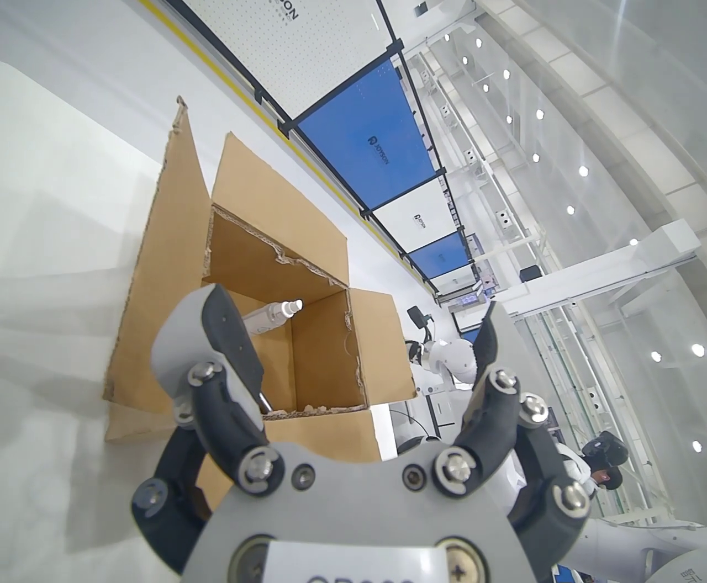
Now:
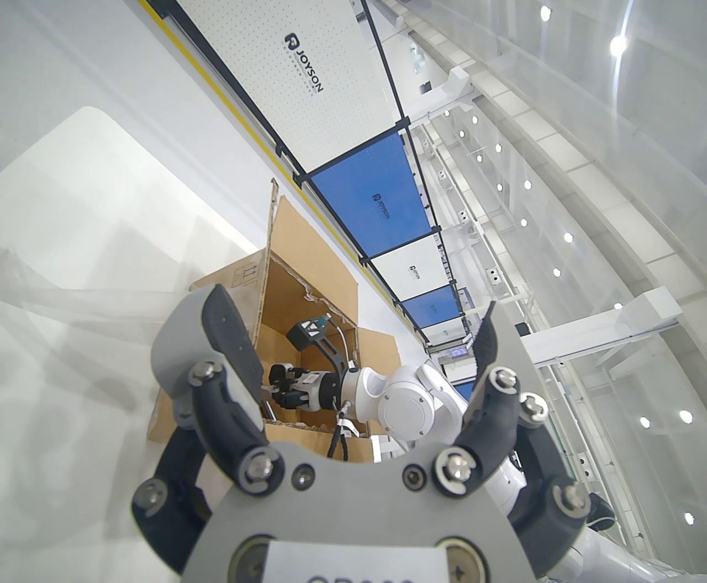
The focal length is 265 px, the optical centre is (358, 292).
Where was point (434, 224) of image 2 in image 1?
[438, 167]
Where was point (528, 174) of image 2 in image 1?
[540, 102]
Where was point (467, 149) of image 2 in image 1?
[471, 78]
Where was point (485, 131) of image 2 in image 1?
[491, 55]
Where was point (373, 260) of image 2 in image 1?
[375, 212]
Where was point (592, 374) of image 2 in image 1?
[605, 312]
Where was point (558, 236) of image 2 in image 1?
[573, 170]
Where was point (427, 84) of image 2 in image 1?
[423, 5]
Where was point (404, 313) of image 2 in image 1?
[412, 265]
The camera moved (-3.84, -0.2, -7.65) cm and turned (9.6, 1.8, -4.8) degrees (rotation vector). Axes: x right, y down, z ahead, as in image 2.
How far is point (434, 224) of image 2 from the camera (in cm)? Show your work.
Same point in image 1: (438, 167)
Lens distortion: small
With the camera's turn undone = (438, 167) rotated by (-9.6, -1.8, 4.8) degrees = (432, 225)
Shift in x = 432 - 434 = -2 px, too small to triangulate
Depth ≈ 332.5 cm
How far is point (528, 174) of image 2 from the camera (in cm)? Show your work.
Same point in image 1: (540, 102)
Lens distortion: too large to triangulate
Depth ≈ 588.4 cm
